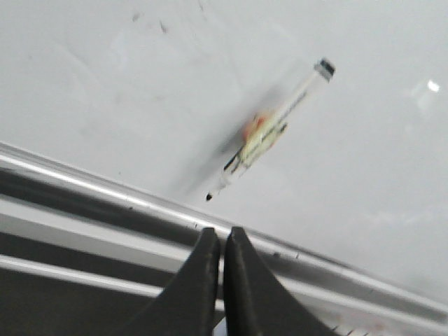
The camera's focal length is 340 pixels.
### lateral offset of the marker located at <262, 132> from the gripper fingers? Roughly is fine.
Right 0.03 m.

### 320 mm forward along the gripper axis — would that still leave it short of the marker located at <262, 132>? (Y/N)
N.

